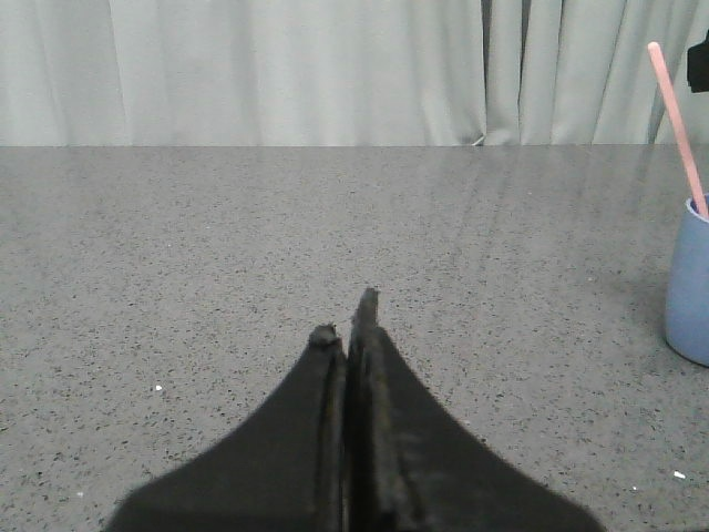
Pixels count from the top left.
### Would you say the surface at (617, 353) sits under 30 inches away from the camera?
yes

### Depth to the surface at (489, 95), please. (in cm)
81.1 centimeters

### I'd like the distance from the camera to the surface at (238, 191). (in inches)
25.5 inches

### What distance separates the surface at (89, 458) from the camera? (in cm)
29.9 centimeters

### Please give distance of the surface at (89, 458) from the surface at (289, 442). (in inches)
11.1 inches

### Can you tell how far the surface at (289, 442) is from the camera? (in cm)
7.1 centimeters

